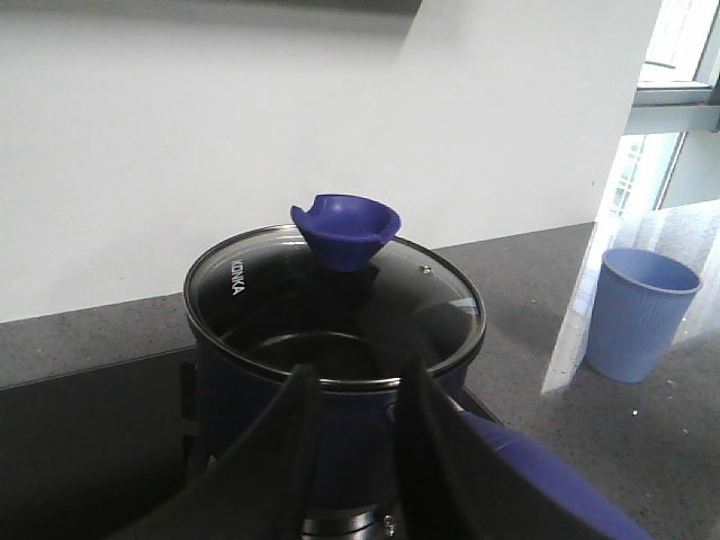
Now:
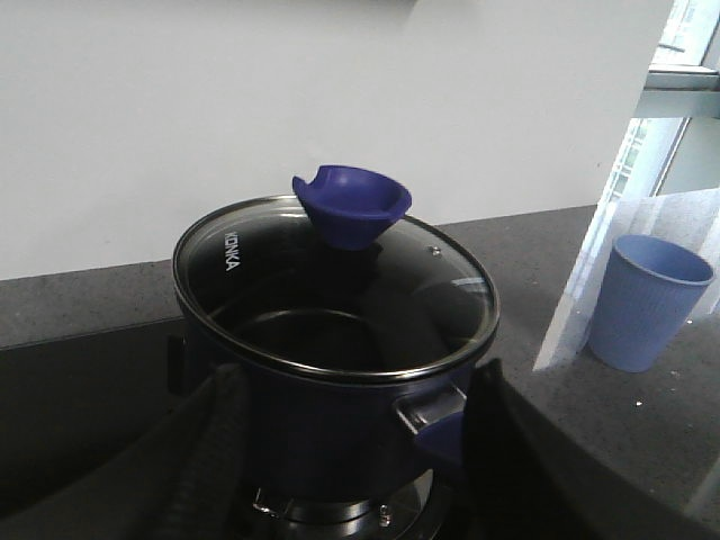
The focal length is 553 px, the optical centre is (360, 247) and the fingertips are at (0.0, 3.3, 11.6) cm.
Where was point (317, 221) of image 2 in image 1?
[315, 246]
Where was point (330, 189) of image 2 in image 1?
[326, 215]
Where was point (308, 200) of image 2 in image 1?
[306, 227]
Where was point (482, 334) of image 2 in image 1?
[469, 343]
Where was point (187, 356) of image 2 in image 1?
[199, 380]
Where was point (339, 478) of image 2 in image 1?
[343, 484]
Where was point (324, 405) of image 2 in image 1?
[325, 413]
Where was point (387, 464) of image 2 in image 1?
[386, 469]
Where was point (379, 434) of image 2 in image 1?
[376, 440]
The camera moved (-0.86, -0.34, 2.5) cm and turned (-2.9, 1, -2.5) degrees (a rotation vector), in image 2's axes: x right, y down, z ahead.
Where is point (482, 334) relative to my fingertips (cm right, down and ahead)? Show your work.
In image 1: (469, 343)
Lens distortion: small
Without the rotation = (469, 343) rotated by (2.9, -1, 2.5) degrees = (455, 319)
Shift in x = 455 - 482 = -27 px
Pixels from centre = 455 - 360 = 95 px
Depth = (focal length × move right - pixels from centre × move ahead) / shift = (553 × (-0.86) - 95 × 2.5) / (-27) = (-475.58 - 237.5) / (-27) = -713.08 / (-27) = 26.4 cm
Right of the camera = (x - centre x) × depth / focal length = (482 - 360) × 26.4 / 553 = 5.8 cm
Down from the camera = (y - centre y) × depth / focal length = (334 - 247) × 26.4 / 553 = 4.2 cm
Offset = (right, down, depth) - fingertips = (5.8, 4.2, 26.4) - (0.0, 3.3, 11.6) = (5.8, 0.9, 14.8) cm
Between the fingers? no
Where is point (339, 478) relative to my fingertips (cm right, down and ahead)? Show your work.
In image 1: (343, 484)
Lens distortion: small
Without the rotation = (343, 484) rotated by (2.9, -1, 2.5) degrees = (324, 451)
Shift in y = 451 - 478 = -27 px
Pixels from centre = 451 - 247 = 204 px
Depth = (focal length × move down - pixels from centre × move ahead) / shift = (553 × (-0.34) - 204 × 2.5) / (-27) = (-188.02 - 510) / (-27) = -698.02 / (-27) = 25.9 cm
Right of the camera = (x - centre x) × depth / focal length = (339 - 360) × 25.9 / 553 = -1.0 cm
Down from the camera = (y - centre y) × depth / focal length = (478 - 247) × 25.9 / 553 = 10.8 cm
Offset = (right, down, depth) - fingertips = (-1.0, 10.8, 25.9) - (0.0, 3.3, 11.6) = (-1.0, 7.5, 14.3) cm
Between the fingers? no
